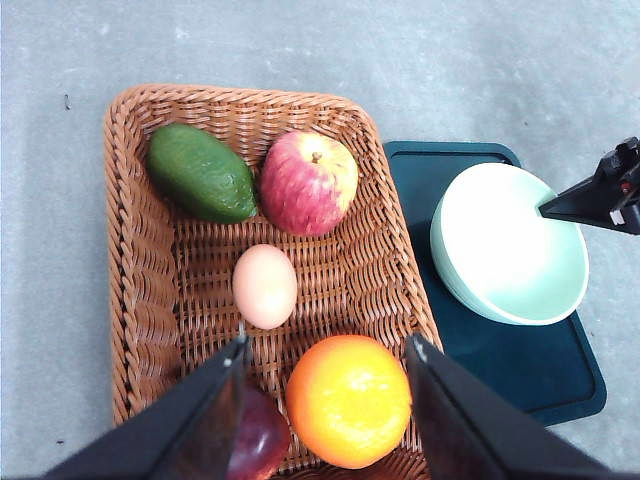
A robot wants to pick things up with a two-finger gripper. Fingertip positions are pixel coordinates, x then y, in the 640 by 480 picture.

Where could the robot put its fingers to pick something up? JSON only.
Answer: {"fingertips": [[214, 291], [304, 294]]}

